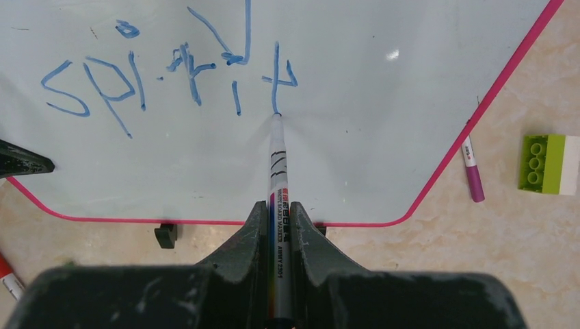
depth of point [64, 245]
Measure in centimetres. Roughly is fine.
It's 31 centimetres away.
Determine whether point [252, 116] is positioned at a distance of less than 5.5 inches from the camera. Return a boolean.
False
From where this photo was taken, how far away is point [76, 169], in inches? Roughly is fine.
Its depth is about 9 inches.
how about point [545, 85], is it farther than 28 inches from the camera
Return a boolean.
False
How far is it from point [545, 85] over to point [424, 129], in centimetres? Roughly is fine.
Roughly 24 centimetres.
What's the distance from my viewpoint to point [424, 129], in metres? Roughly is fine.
Depth: 0.21 metres.
